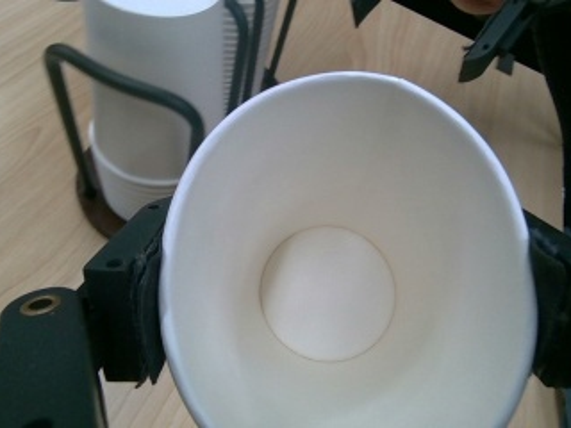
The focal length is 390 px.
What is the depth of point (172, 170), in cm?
20.1
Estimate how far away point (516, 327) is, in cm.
7.0
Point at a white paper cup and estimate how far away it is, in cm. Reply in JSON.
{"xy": [348, 311], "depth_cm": 12.1}
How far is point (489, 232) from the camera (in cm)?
7.9
